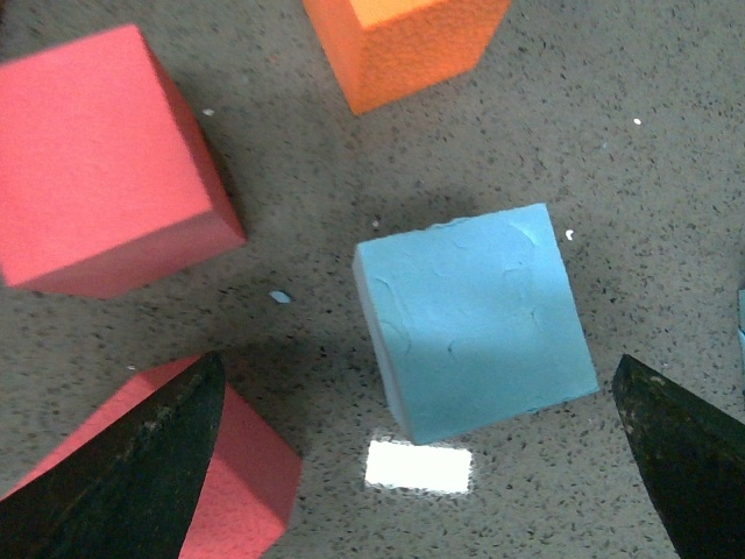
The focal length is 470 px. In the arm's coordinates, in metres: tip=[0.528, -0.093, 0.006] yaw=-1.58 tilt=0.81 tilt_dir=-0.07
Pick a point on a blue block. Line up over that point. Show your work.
Blue block: at (469, 308)
Spot straight below the gripper: (400, 381)
Gap right in the picture ~ 0.020 m
Gap up in the picture ~ 0.020 m
Picture right, in the arm's axes = (cos(yaw), sin(yaw)) = (cos(-1.58), sin(-1.58)) = (-0.009, -1.000)
Picture up, in the arm's axes = (-sin(yaw), cos(yaw)) = (1.000, -0.009)
Move = gap right * picture right + gap up * picture up = 0.020 * (-0.009, -1.000) + 0.020 * (1.000, -0.009) = (0.020, -0.020) m
Target = tip + move = (0.528, -0.093) + (0.020, -0.020) = (0.548, -0.113) m
Length of the move = sqrt(0.020**2 + (-0.020)**2) = 0.028 m
Lined up before the move (within 0.02 m)? 0.028 >= 0.02, so no
